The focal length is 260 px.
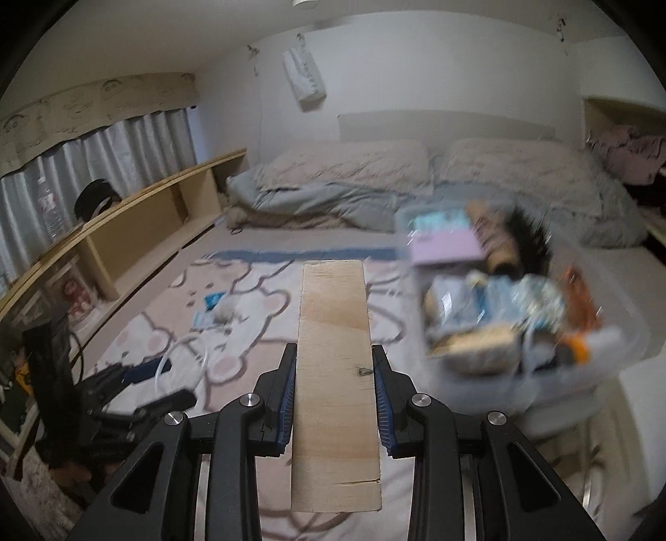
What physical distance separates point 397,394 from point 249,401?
5.0 centimetres

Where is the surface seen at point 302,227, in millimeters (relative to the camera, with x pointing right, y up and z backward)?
(-126, 223, -950)

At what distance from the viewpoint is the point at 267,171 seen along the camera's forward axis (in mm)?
945

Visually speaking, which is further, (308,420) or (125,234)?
(125,234)

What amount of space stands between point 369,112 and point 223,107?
33.15 inches

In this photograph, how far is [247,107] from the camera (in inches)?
43.67

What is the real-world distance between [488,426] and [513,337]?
13.3 cm

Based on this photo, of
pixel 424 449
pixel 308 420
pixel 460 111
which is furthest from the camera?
pixel 460 111

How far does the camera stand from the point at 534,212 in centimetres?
31.8

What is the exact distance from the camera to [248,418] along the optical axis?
6.9cm

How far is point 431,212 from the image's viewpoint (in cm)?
39.3

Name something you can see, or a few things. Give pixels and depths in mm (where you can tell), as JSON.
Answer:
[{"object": "wooden shelf", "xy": [137, 221], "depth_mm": 887}, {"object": "flat wooden board", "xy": [335, 375], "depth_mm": 96}, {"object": "clear plastic bin", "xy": [562, 379]}]

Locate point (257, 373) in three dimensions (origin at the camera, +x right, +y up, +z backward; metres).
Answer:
(-0.133, -0.148, -0.407)

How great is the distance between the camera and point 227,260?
738 millimetres

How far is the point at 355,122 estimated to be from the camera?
1.072 metres

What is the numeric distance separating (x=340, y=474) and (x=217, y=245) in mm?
984

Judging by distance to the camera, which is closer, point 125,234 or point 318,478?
point 318,478

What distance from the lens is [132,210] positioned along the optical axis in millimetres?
844
